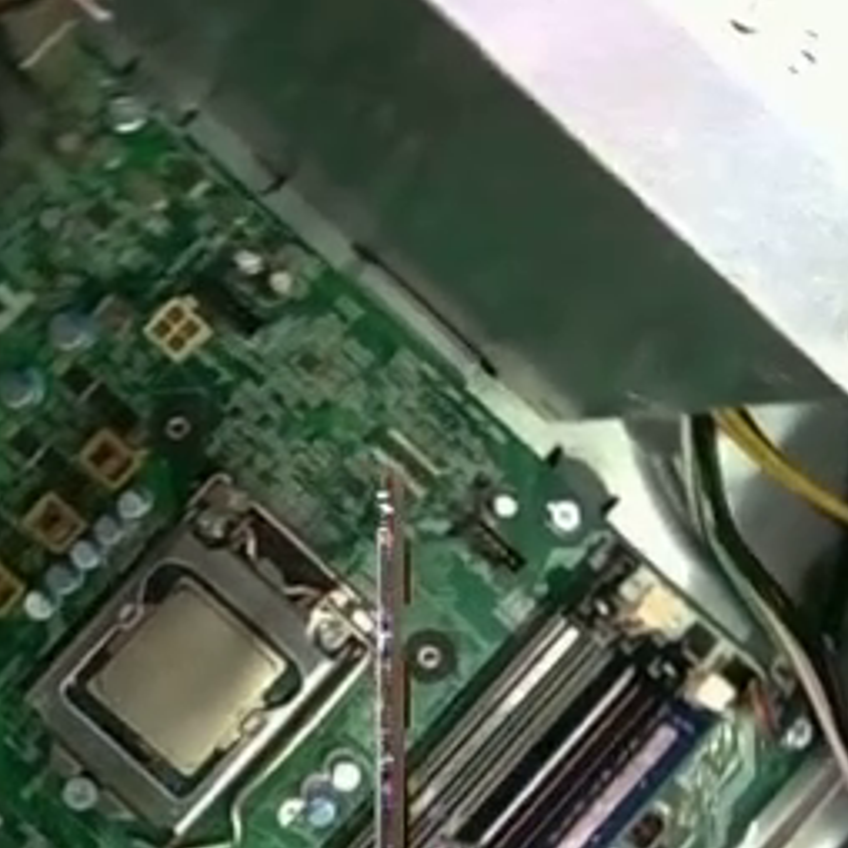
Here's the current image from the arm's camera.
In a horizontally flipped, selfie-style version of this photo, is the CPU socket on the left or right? right
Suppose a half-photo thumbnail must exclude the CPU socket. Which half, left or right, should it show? right
